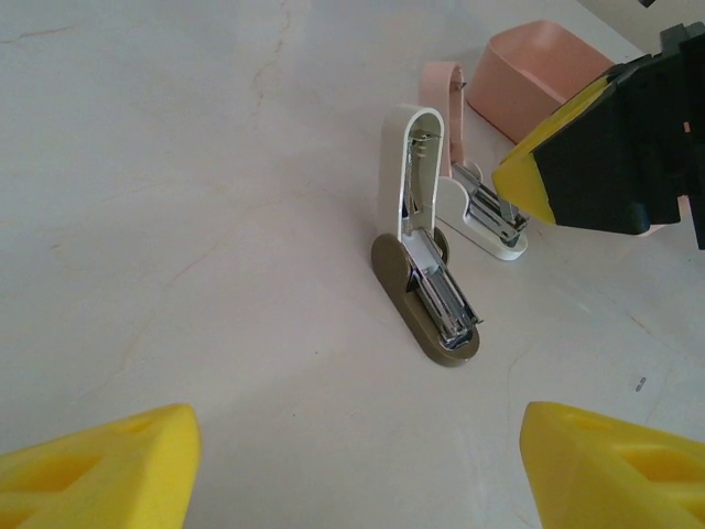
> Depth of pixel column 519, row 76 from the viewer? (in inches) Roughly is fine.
11 inches
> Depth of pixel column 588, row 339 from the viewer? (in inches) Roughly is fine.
9 inches
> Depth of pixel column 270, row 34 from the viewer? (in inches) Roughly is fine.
12 inches
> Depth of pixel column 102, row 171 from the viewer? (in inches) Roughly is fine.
8 inches
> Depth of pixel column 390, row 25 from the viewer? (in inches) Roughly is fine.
14 inches
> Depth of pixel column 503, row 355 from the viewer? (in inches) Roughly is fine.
8 inches
